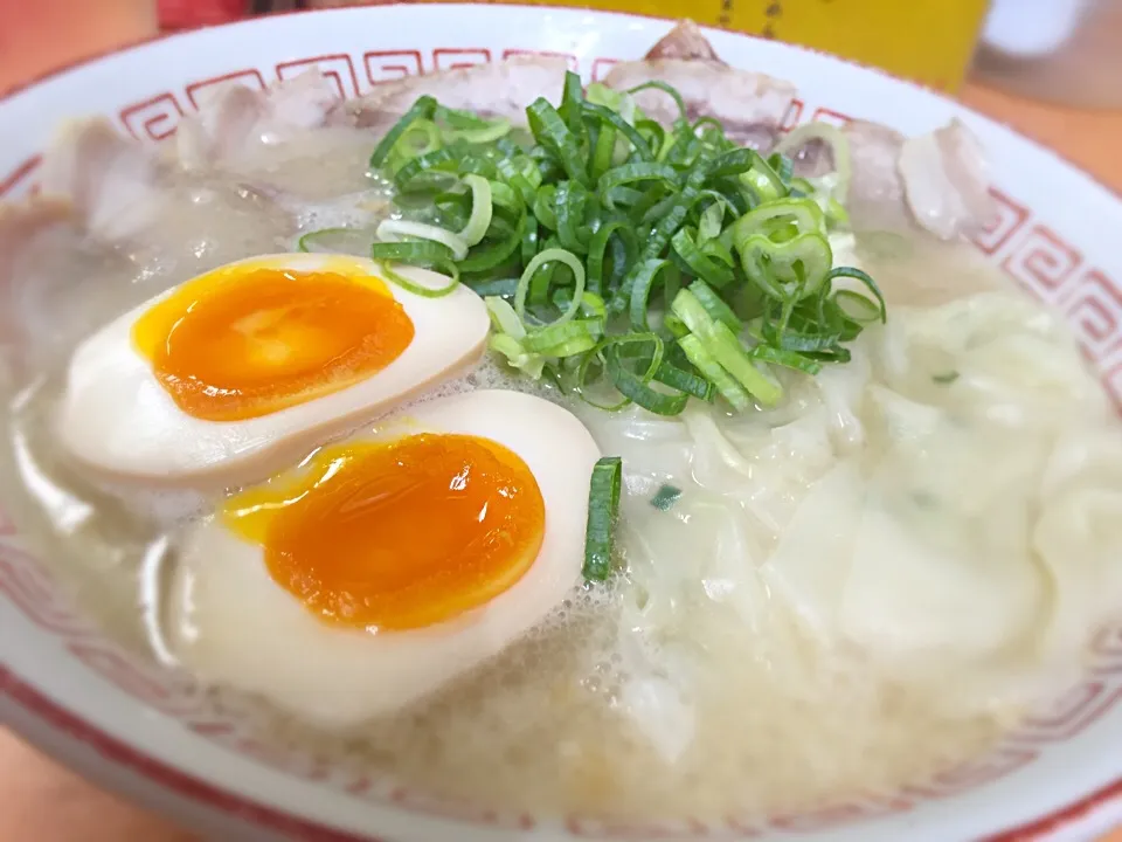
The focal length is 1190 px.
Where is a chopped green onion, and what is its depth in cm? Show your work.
Location: (625, 241)
Endpoints: (373, 161), (882, 311)
Span in pixels = √((882 − 373)² + (311 − 161)²) = 531 px
Actual span ≈ 7.4 cm
Depth = focal length × actual span ÷ span in pixels = 1190 × 7.4 ÷ 531 = 16.6 cm
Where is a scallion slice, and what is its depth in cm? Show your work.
Location: (602, 517)
Endpoints: (594, 580), (609, 456)
Span in pixels = √((609 − 594)² + (580 − 456)²) = 125 px
Actual span ≈ 1.5 cm
Depth = focal length × actual span ÷ span in pixels = 1190 × 1.5 ÷ 125 = 14.3 cm
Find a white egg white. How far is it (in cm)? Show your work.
Location: (365, 661)
Endpoints: (200, 675), (596, 457)
Span in pixels = √((596 − 200)² + (675 − 457)²) = 452 px
Actual span ≈ 4.9 cm
Depth = focal length × actual span ÷ span in pixels = 1190 × 4.9 ÷ 452 = 12.9 cm
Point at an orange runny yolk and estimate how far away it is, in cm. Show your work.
Location: (397, 529)
Endpoints: (234, 531), (545, 517)
Span in pixels = √((545 − 234)² + (531 − 517)²) = 311 px
Actual span ≈ 3.5 cm
Depth = focal length × actual span ÷ span in pixels = 1190 × 3.5 ÷ 311 = 13.4 cm
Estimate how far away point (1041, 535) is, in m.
0.149
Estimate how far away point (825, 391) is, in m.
0.161
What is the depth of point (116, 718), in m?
0.113
